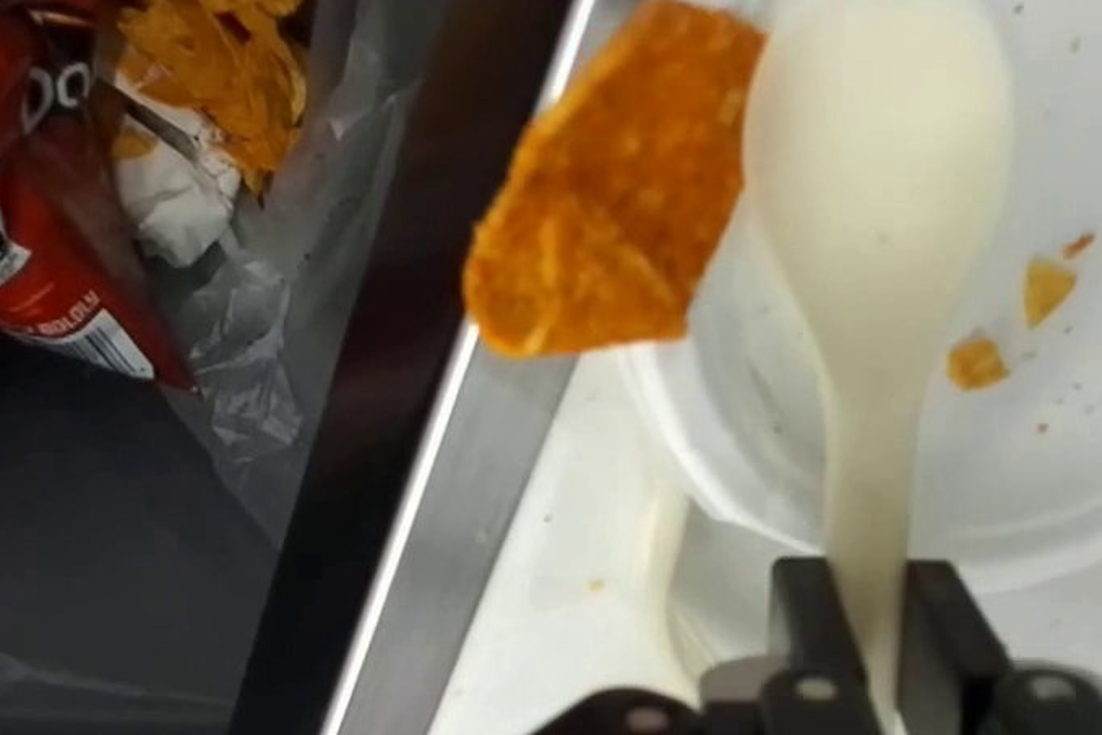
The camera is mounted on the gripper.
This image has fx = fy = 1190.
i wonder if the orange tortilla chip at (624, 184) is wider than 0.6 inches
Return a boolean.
true

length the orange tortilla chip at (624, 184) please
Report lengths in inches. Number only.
2.0

